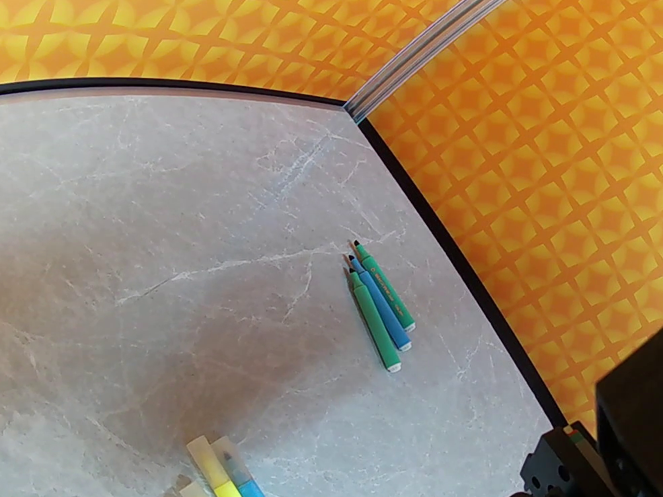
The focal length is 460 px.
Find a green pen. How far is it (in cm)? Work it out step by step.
Pixel: (366, 261)
Edge pixels: (354, 241), (412, 329)
Size in the image = sqrt((412 - 354)^2 + (329 - 241)^2) = 105 px
Physical size: about 12.3 cm
Depth = focal length * physical size / size in the image = 460 * 12.3 / 105 = 53.9 cm
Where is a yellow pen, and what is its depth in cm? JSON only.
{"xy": [199, 447], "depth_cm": 27.2}
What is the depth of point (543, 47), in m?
0.62
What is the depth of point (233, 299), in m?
0.37
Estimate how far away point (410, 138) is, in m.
0.78
